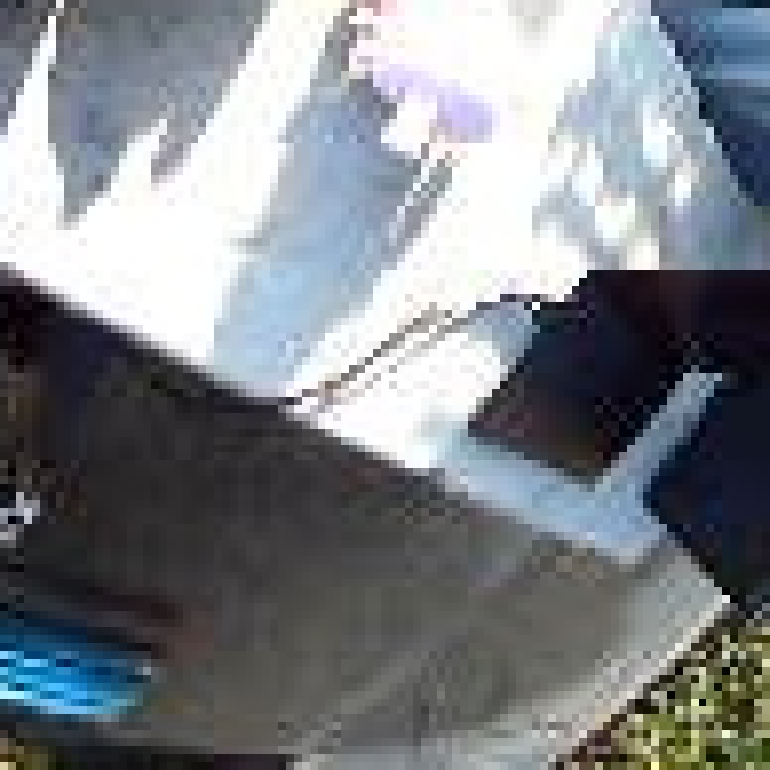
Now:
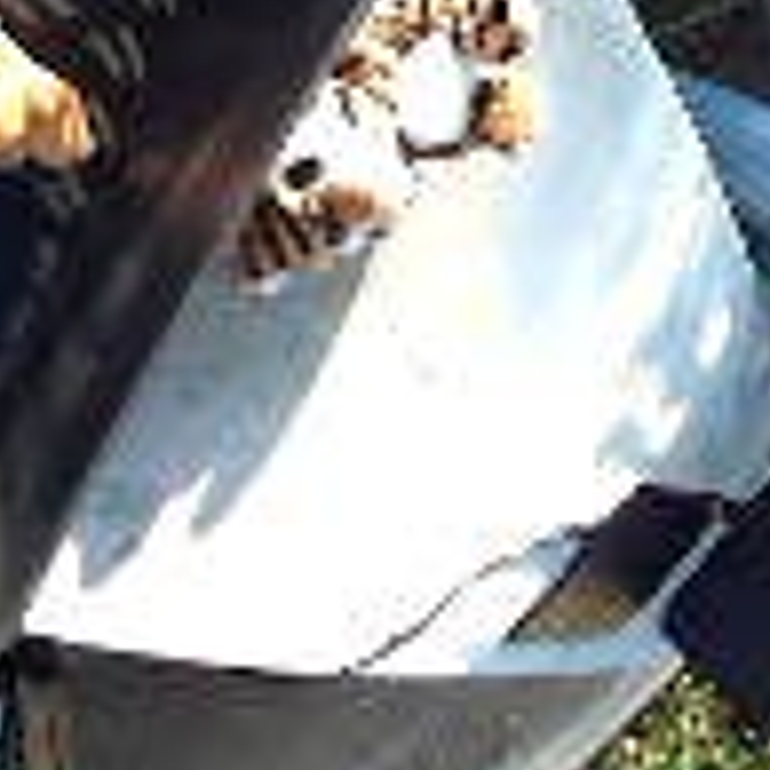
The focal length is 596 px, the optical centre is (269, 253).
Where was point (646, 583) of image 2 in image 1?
[623, 428]
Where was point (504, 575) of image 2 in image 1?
[456, 336]
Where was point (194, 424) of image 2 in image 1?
[152, 62]
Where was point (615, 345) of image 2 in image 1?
[538, 100]
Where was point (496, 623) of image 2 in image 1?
[457, 394]
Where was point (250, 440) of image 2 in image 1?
[200, 91]
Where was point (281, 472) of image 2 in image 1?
[227, 128]
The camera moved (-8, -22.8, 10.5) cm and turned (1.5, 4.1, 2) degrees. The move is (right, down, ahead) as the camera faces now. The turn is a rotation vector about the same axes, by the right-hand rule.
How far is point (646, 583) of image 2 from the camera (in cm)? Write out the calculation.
In image 1: (623, 428)
Lens distortion: too large to triangulate
Estimated depth ≈ 70.3 cm
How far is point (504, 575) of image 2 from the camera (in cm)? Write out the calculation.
In image 1: (456, 336)
Lens distortion: too large to triangulate
Estimated depth ≈ 54.3 cm
